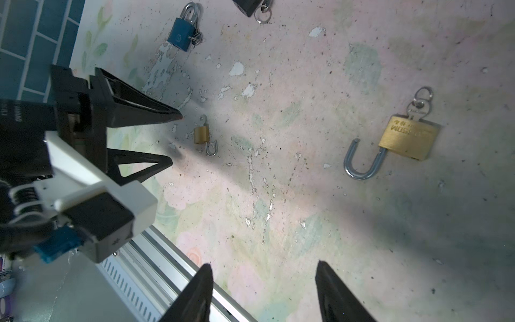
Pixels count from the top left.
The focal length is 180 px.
Query: If the blue padlock seen at (x=185, y=34) is towed to the left on screen, is it being pulled toward the small brass padlock seen at (x=408, y=138)?
(A) no
(B) yes
Result: A
Query: Laying a cloth over one half of the frame, left or right, which half leaves the small brass padlock seen at (x=408, y=138) covered?
(A) left
(B) right
Result: B
